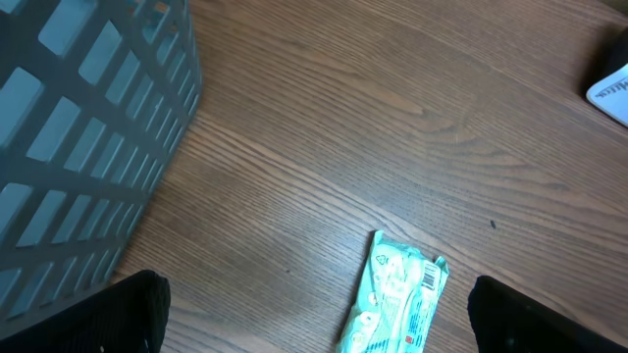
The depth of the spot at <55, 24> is 0.11 meters.
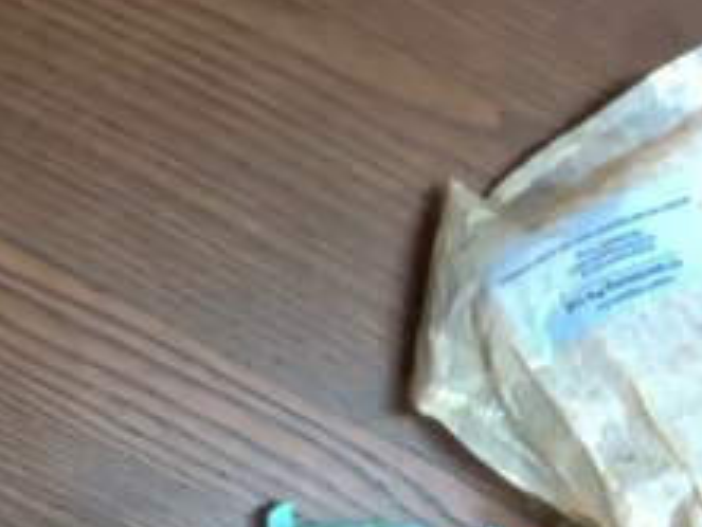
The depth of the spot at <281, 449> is 0.32 meters.
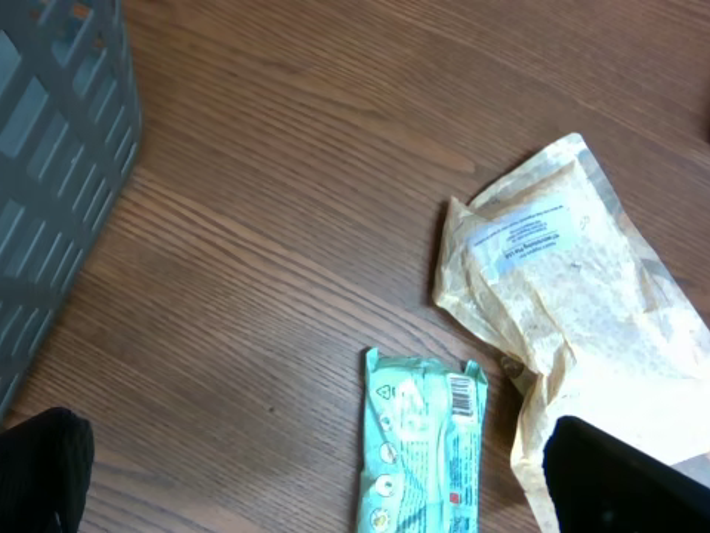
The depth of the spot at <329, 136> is 0.34 meters.
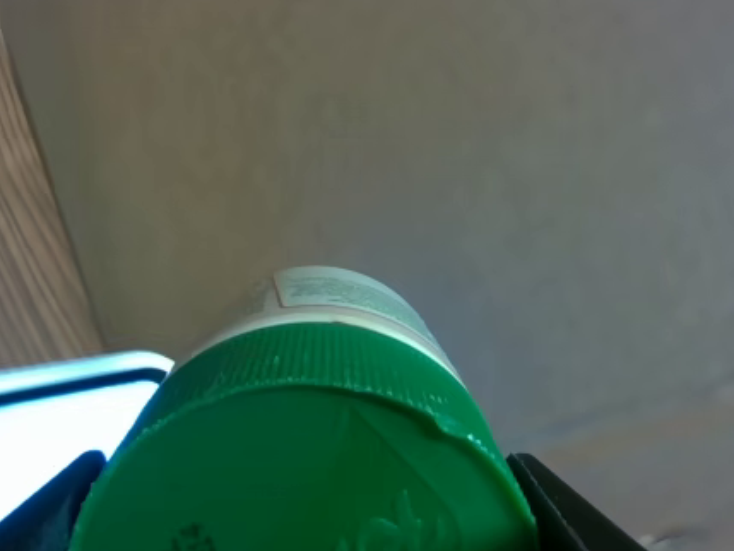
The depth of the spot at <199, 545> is 0.07 meters.
